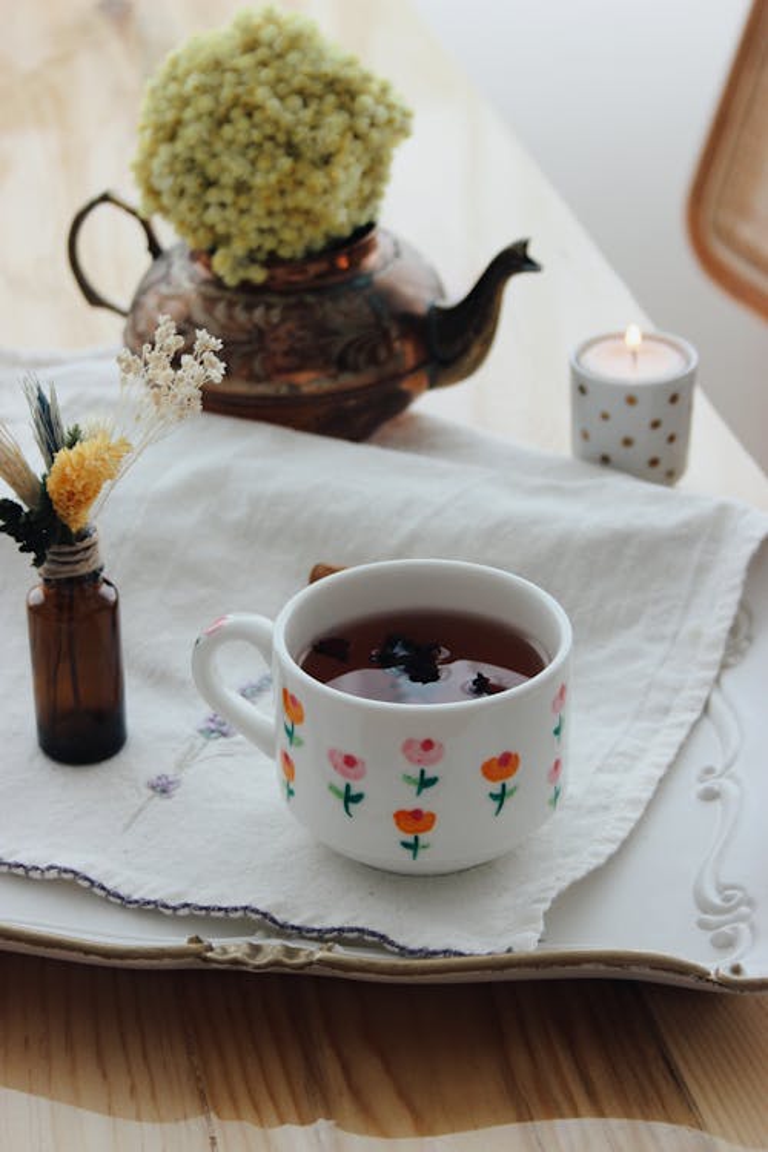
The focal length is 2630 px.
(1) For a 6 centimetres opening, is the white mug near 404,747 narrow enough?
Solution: no
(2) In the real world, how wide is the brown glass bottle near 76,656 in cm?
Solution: 3.3
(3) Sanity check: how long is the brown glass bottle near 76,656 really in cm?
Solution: 8.0
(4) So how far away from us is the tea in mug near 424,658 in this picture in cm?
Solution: 92.9
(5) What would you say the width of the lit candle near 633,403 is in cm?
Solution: 5.4
